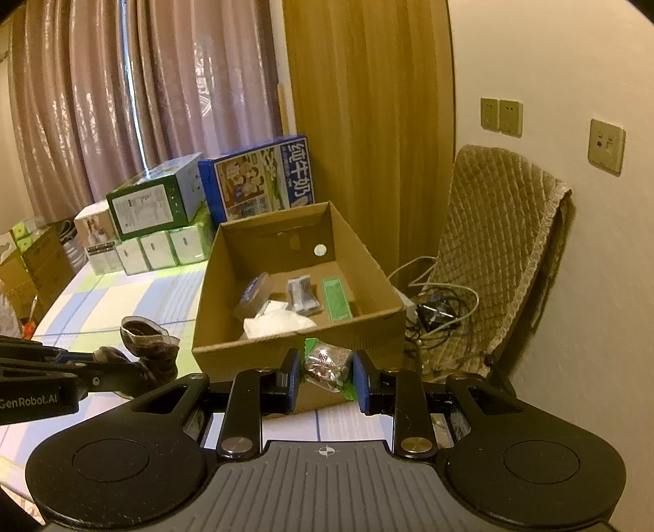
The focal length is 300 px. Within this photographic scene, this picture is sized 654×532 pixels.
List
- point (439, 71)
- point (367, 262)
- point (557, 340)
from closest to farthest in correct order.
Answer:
point (367, 262) < point (557, 340) < point (439, 71)

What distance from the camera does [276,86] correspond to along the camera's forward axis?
1334 mm

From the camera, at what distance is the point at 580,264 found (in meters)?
0.478

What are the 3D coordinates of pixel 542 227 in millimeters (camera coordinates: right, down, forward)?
(437, -114, 499)

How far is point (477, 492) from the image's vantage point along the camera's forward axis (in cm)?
4.1

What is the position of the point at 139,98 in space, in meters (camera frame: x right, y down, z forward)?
(-0.993, -0.992, 1.191)

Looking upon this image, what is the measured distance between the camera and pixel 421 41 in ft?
2.177

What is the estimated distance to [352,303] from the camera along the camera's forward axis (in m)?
0.514

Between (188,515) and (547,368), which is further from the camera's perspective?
(547,368)

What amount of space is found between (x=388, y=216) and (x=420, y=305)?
0.305m

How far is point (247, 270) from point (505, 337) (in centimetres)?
61.8

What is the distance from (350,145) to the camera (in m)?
0.826

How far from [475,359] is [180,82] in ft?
5.941

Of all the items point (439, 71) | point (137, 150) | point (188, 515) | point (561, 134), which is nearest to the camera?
point (188, 515)

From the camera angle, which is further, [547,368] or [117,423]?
[547,368]

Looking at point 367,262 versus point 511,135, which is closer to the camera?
point 367,262

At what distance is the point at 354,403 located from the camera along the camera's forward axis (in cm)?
35.1

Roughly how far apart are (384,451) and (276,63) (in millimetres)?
1699

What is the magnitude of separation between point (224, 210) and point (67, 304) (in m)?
0.517

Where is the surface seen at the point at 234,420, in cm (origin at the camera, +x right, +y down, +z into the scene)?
(-2.2, 3.3, 6.6)

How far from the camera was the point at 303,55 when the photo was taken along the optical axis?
658 millimetres

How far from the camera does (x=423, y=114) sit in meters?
0.800

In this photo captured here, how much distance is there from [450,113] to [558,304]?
0.649m
